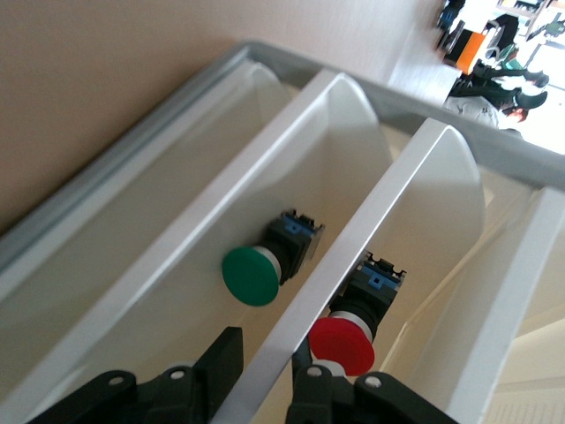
<question>How does the arm need to move the fingertips, in the gripper frame, to reach the green-capped button seen at x=250, y=274 (millimeters)? Reply in plain English.</question>
<answer>Reaching the green-capped button seen at x=250, y=274 means the fingers travel 10 millimetres to the left, 25 millimetres up and 37 millimetres forward.</answer>
